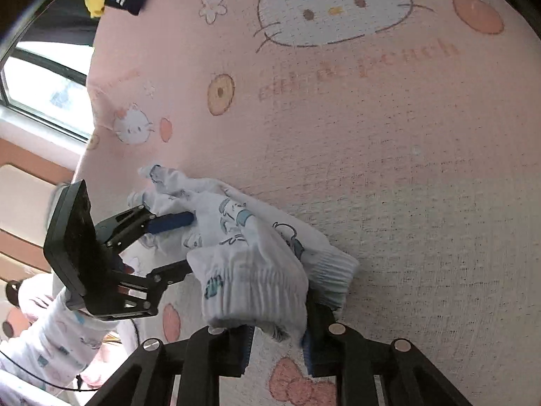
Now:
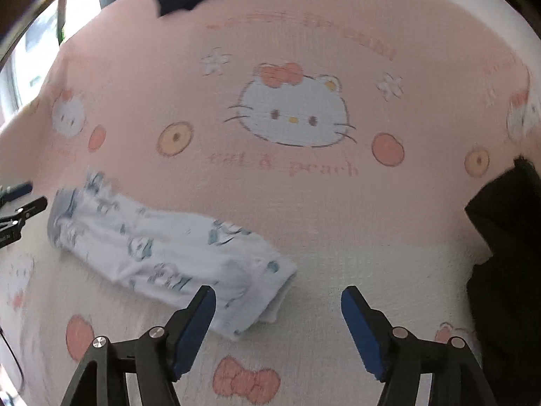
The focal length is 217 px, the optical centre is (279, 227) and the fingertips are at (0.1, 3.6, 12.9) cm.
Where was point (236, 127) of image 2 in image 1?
[273, 49]
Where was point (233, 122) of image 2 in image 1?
[267, 46]
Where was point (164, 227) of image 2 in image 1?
[218, 205]
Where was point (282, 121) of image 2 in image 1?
[322, 17]
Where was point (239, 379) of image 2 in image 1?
[295, 386]
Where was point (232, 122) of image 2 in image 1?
[265, 46]
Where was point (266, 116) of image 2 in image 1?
[299, 22]
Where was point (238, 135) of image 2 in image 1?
[279, 57]
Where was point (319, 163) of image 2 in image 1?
[396, 48]
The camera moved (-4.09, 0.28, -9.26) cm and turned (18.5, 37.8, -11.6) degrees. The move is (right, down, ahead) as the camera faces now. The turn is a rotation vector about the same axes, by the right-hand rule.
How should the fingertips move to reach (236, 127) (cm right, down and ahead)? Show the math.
In image 1: (273, 49)
Lens distortion: too large to triangulate
Depth by eye ~ 29.4 cm
Right of the camera ~ -6.4 cm
Down from the camera ~ -14.8 cm
Offset = (right, down, depth) - fingertips = (-6.4, -14.8, 29.4) - (0.1, 3.6, 12.9) = (-6.5, -18.4, 16.5) cm
Would closing now pinch that exact spot? no
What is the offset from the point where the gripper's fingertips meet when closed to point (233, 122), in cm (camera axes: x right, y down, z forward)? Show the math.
In image 1: (267, 46)
Lens distortion: too large to triangulate
Depth by eye ~ 29.5 cm
Right of the camera ~ -6.9 cm
Down from the camera ~ -15.8 cm
Offset = (right, down, depth) - fingertips = (-6.9, -15.8, 29.5) - (0.1, 3.6, 12.9) = (-7.0, -19.4, 16.6) cm
Would closing now pinch that exact spot? no
